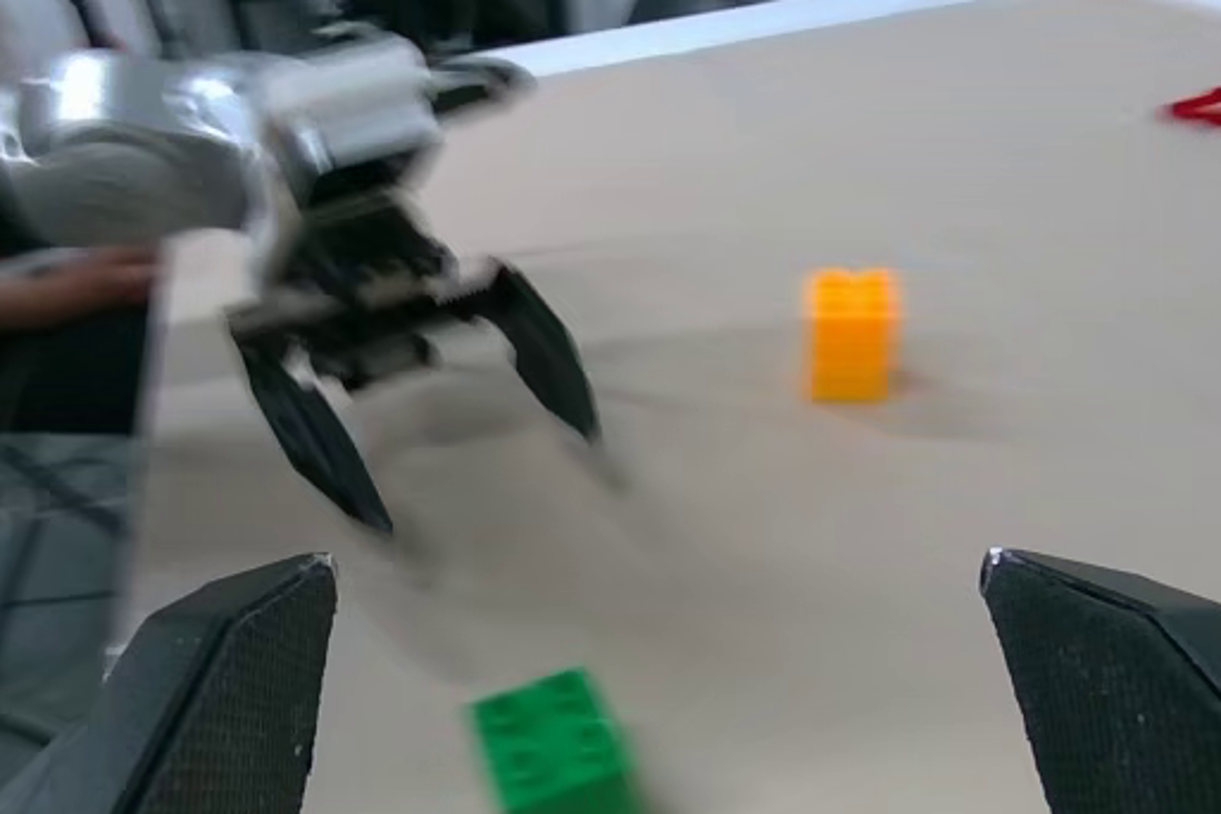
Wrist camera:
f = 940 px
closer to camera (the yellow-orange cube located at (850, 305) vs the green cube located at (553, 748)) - the green cube
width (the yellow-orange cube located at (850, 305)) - 3.1cm
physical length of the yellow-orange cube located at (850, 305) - 4.8cm
